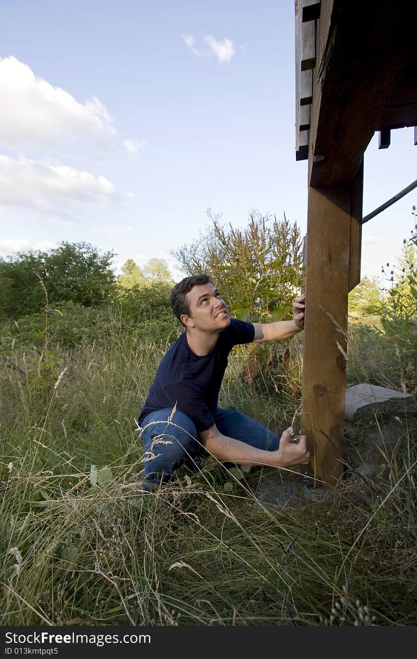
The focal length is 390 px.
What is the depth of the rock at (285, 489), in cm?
214.3
